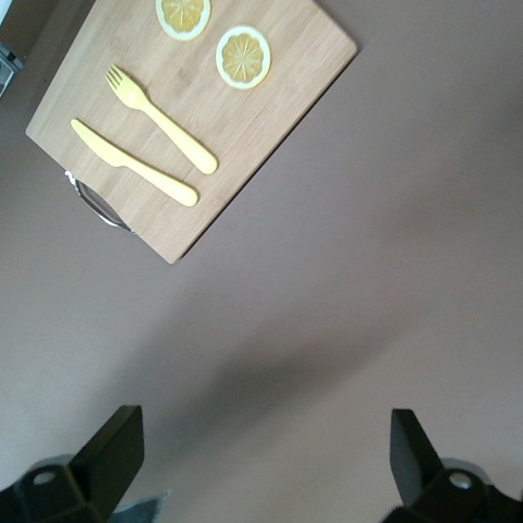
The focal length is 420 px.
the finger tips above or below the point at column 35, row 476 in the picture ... above
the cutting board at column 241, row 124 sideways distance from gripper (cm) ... 4.8 left
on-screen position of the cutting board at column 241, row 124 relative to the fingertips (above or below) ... above
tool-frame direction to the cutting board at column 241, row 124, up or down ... up
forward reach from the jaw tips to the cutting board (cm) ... 31.8
